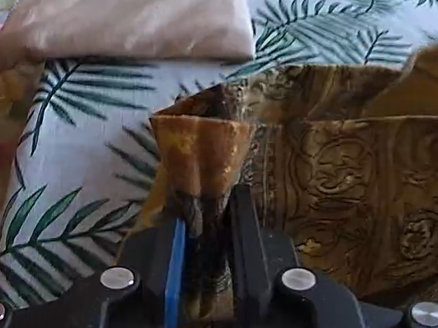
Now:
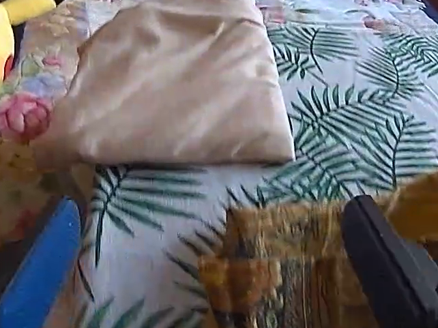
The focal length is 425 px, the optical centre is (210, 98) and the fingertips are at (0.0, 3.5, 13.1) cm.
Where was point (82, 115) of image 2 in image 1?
[33, 12]
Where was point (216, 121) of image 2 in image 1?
[172, 17]
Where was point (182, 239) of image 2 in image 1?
[127, 129]
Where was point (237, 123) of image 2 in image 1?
[194, 19]
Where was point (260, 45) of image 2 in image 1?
out of view
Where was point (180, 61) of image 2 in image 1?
out of view
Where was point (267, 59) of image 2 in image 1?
out of view
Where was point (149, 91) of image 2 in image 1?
out of view
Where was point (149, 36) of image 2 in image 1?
out of view
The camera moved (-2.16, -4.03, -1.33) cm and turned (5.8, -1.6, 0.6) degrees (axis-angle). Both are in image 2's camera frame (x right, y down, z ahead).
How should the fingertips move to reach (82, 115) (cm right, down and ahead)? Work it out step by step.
Match in image 1: (33, 12)
Lens distortion: too large to triangulate
Depth by eye ≈ 28.1 cm
Right of the camera ≈ -8.7 cm
Down from the camera ≈ 1.1 cm
Offset = (right, down, depth) − fingertips = (-8.7, 1.1, 28.1) − (0.0, 3.5, 13.1) = (-8.7, -2.4, 15.0) cm
Is that point where the fingertips would close? no
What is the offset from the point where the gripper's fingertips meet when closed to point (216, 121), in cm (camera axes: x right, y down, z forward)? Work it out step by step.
Match in image 1: (172, 17)
Lens distortion: small
Without the rotation = (172, 17) rotated by (-5.8, 1.6, -0.6) degrees = (184, 61)
Parallax in y = 61 − 121 = -60 px
Pixels from centre = 61 − 98 = -37 px
Depth = (focal length × move down − pixels from centre × move ahead) / parallax = (425 × (-4.03) − (-37) × (-1.33)) / (-60) = (-1712.75 − 49.21) / (-60) = -1761.96 / (-60) = 29.4 cm
Right of the camera = (x − centre x) × depth / focal length = (216 − 210) × 29.4 / 425 = 0.4 cm
Down from the camera = (y − centre y) × depth / focal length = (121 − 98) × 29.4 / 425 = 1.6 cm
Offset = (right, down, depth) − fingertips = (0.4, 1.6, 29.4) − (0.0, 3.5, 13.1) = (0.4, -1.9, 16.3) cm
Is that point where the fingertips would close? no
